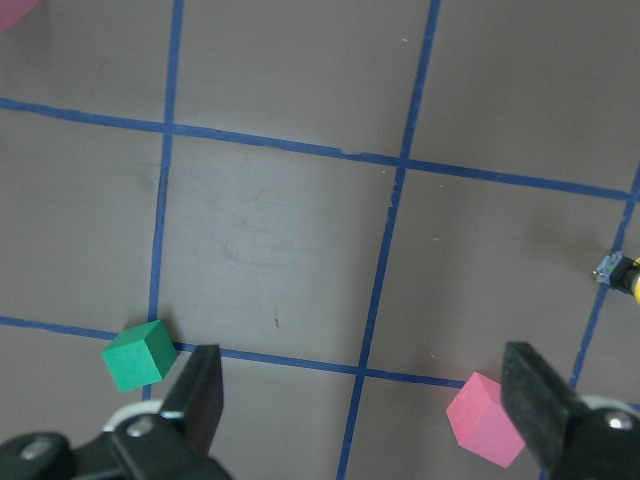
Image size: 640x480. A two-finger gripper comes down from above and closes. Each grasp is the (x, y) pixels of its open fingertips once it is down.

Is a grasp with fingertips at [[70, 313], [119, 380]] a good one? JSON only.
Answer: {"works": false, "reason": "slips"}

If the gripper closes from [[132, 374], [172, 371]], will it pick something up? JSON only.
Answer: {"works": false, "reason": "finger_hits_object"}

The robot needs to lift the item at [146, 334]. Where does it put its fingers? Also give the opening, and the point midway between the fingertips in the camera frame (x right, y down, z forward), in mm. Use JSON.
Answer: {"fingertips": [[109, 337], [182, 357]], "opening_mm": 80, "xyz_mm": [-195, 117, 500]}

